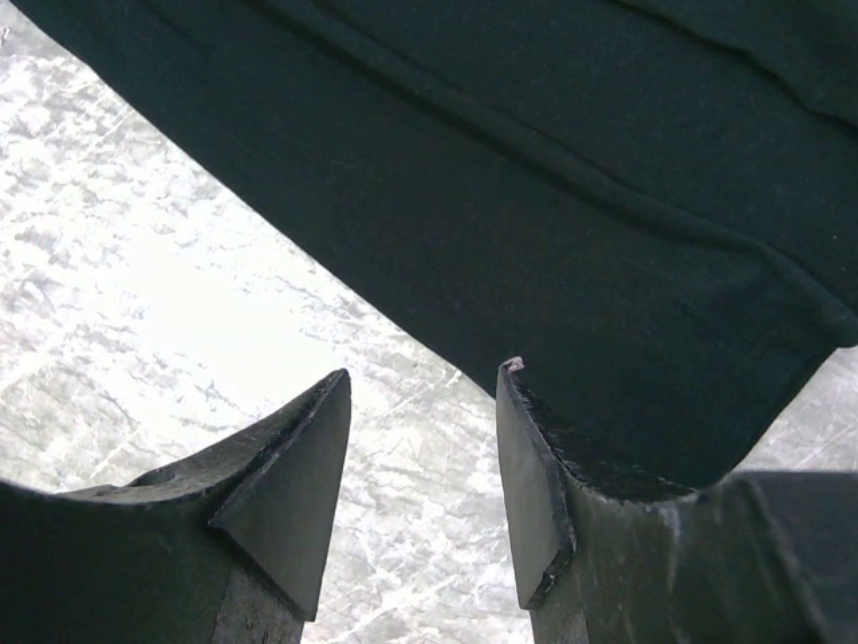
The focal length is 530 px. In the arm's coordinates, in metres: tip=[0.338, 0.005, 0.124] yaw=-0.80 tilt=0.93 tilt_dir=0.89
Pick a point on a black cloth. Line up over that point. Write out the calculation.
Black cloth: at (603, 191)
Spot straight below the gripper: (469, 366)
Error right in the picture ≈ 0.065 m
Error up in the picture ≈ 0.084 m
Picture right, in the arm's axes = (cos(yaw), sin(yaw)) = (cos(-0.80), sin(-0.80)) = (0.697, -0.717)
Picture up, in the arm's axes = (-sin(yaw), cos(yaw)) = (0.717, 0.697)
Move = error right × picture right + error up × picture up = 0.065 × (0.697, -0.717) + 0.084 × (0.717, 0.697) = (0.106, 0.012) m
Goal = tip + move = (0.338, 0.005) + (0.106, 0.012) = (0.444, 0.017) m
Distance to move = √(0.106² + 0.012²) = 0.107 m
Lined up before the move (within 0.02 m)? 0.107 ≥ 0.02, so no
